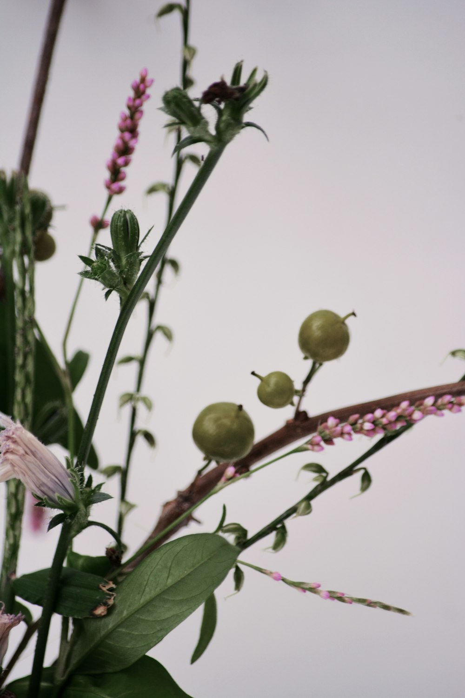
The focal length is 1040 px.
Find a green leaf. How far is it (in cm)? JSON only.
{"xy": [154, 601], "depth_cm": 27.1}
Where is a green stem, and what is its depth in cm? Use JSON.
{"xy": [138, 294], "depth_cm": 23.5}
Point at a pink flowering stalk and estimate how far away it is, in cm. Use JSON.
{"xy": [128, 135], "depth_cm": 29.7}
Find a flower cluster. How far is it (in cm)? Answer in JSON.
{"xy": [329, 594], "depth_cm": 26.2}
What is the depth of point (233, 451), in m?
0.285
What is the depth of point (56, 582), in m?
0.271
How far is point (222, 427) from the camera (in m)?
0.282
